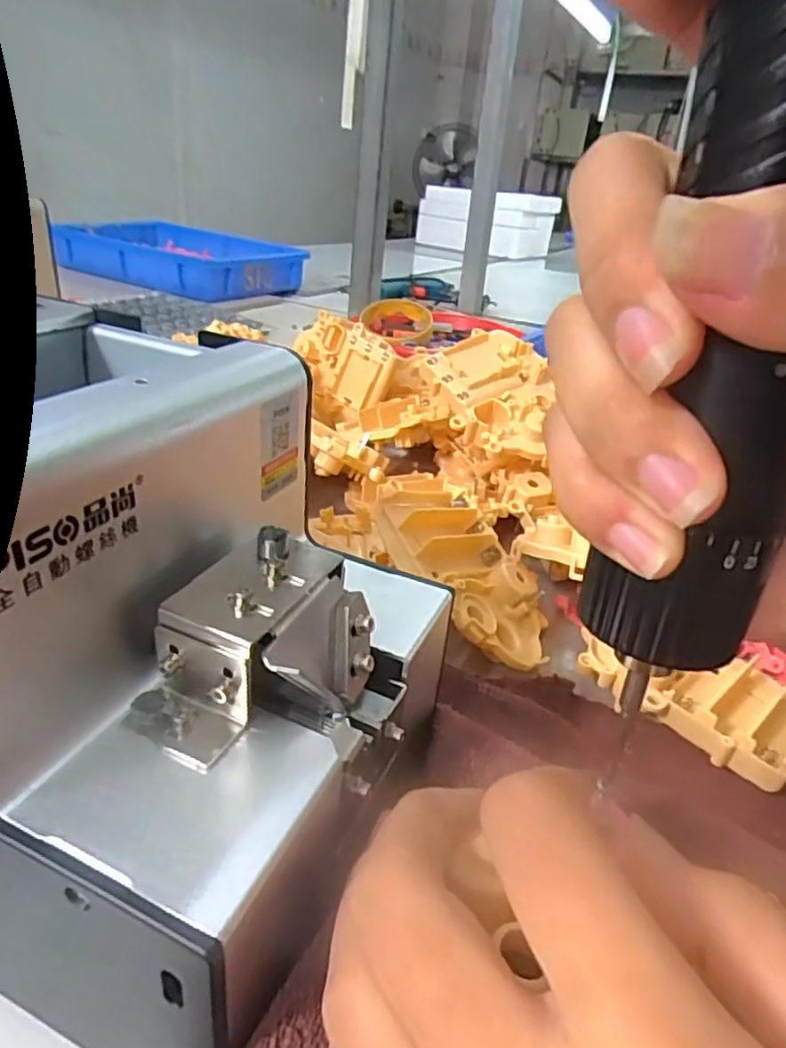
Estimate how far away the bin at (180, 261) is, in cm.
112.8
